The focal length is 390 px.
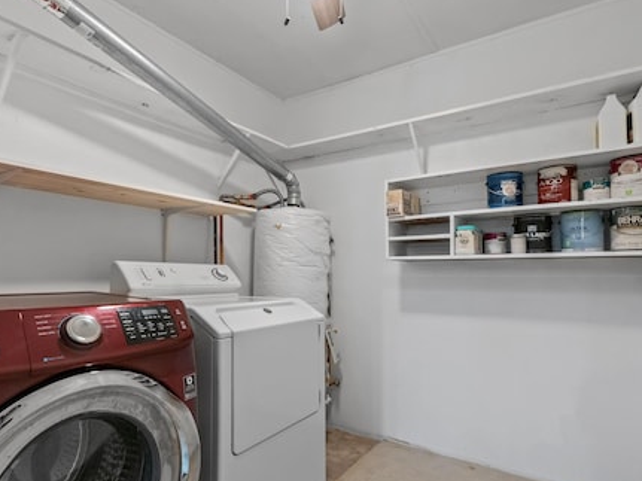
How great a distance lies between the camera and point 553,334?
2089mm

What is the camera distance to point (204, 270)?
2.00 meters

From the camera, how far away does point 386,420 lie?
2519 millimetres

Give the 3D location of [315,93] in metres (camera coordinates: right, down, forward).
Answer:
(-0.06, -1.09, 2.99)

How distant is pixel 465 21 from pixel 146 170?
1.92 meters

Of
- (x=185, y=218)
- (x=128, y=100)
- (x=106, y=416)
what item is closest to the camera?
(x=106, y=416)

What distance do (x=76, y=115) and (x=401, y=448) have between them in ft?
8.44

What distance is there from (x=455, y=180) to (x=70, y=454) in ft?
7.21

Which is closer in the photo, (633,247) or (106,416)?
(106,416)

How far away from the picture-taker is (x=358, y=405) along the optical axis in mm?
2619

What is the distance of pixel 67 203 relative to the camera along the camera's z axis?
5.67 feet

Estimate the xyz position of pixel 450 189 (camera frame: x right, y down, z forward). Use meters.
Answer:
(0.77, -0.29, 2.41)

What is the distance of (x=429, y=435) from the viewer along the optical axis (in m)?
2.38

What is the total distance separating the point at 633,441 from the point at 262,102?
2.94 metres

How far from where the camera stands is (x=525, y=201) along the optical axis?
2.18 metres

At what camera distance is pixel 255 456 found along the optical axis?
143cm

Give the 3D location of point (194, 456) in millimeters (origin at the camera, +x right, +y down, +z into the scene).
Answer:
(-403, 684, 1173)

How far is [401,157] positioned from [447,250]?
2.25ft

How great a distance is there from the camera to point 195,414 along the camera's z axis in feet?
4.06

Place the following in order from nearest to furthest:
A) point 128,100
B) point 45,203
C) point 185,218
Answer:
point 45,203
point 128,100
point 185,218

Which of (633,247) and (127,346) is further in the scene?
(633,247)

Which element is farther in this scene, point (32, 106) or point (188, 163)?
point (188, 163)

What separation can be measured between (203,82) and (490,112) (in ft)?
5.57
